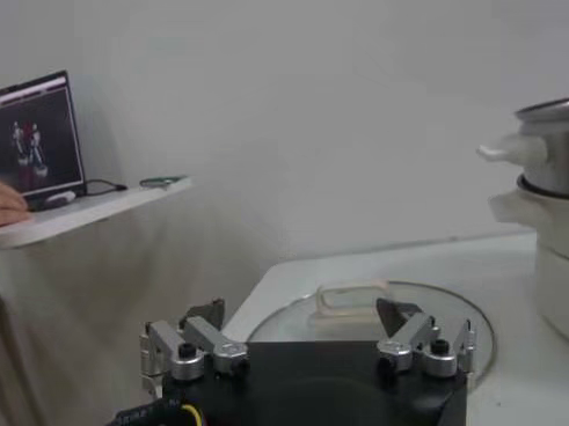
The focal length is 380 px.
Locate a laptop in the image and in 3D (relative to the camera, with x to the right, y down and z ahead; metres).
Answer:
(19,139), at (-0.564, -0.156, 0.798)

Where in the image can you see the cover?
(372,318)

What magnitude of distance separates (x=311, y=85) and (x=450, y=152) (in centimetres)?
27.1

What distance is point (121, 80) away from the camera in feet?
2.567

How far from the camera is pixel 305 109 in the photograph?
0.702 meters

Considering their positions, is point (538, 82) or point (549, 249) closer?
point (549, 249)

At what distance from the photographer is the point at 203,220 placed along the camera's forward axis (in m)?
0.811

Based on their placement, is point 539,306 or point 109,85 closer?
point 539,306

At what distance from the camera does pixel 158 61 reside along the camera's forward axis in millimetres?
753

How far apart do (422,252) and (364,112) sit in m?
0.266

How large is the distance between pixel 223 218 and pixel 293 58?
0.342 metres

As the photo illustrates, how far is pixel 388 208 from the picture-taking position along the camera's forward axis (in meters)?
0.707

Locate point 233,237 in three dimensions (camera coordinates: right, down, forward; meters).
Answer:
(-0.108, 0.052, 0.802)

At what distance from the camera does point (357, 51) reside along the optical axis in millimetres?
656

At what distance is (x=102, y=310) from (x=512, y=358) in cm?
90.0

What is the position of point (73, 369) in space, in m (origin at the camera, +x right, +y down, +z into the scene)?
(-0.576, 0.428, 1.022)

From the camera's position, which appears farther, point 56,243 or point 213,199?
point 56,243

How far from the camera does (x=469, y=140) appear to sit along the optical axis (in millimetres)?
645

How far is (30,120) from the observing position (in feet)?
2.572
